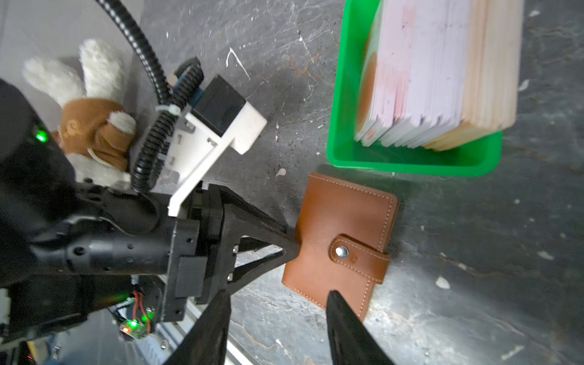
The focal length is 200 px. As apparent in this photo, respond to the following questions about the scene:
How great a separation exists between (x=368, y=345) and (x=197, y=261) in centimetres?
9.8

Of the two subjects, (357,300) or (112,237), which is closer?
(112,237)

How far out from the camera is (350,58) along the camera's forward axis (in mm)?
163

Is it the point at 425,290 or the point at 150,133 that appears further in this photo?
the point at 425,290

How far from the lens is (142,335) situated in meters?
0.320

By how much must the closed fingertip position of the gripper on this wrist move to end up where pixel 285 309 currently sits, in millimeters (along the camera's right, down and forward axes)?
(7, 71, 116)

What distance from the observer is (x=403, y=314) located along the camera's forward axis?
0.515ft

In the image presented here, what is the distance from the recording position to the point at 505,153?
13.6 centimetres

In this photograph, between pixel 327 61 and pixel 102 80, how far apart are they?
44.0cm

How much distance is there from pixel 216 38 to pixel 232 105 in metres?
0.246

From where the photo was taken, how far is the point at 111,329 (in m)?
0.401

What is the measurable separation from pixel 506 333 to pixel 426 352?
4.9 centimetres

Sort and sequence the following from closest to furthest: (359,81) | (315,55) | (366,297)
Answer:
(366,297) → (359,81) → (315,55)

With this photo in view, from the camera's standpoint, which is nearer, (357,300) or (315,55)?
(357,300)

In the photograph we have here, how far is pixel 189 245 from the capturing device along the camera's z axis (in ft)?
0.393

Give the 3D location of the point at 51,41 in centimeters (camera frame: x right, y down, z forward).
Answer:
(-48.3, -28.4, 43.3)

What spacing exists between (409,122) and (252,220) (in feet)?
0.398

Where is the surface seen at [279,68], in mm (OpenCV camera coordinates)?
(0, -128, 243)

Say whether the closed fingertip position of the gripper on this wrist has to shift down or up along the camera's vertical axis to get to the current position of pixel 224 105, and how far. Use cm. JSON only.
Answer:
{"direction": "up", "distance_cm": 9.9}

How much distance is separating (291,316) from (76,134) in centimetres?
47.5

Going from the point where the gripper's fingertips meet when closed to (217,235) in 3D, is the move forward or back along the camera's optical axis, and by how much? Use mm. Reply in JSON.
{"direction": "forward", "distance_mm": 46}

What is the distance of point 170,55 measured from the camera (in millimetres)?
388

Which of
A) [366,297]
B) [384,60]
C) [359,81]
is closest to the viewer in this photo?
[384,60]

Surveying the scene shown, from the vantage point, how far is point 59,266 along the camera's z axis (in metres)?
0.121

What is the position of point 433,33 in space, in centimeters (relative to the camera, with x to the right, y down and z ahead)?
(9.0, -8.2, 11.9)

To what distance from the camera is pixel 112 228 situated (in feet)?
0.431

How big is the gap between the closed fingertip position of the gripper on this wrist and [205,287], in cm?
7.2
